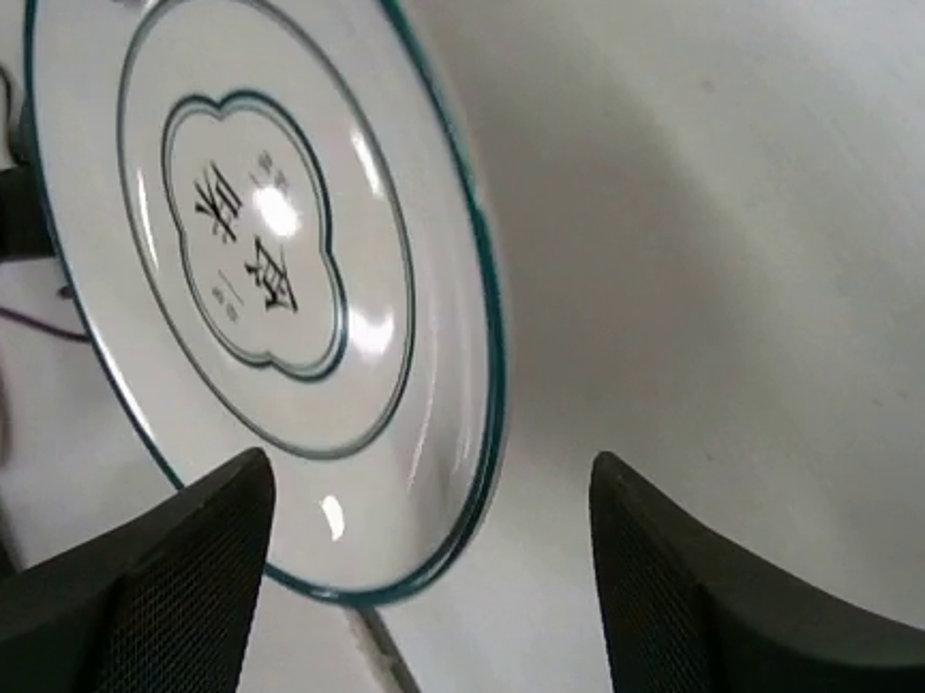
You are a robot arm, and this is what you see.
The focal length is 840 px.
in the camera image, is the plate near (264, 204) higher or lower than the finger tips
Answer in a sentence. In the camera image, the plate near (264, 204) appears higher than the finger tips.
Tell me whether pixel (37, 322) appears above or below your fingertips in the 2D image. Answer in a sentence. In the 2D image, pixel (37, 322) is above the fingertips.
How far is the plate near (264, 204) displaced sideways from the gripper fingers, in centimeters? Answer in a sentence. I need to move sideways to line up with the plate near (264, 204), and the move is 4.2 cm left.
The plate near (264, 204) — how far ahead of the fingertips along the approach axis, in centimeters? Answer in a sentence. The remaining forward travel before the fingers are even with the plate near (264, 204) is 7.6 cm.
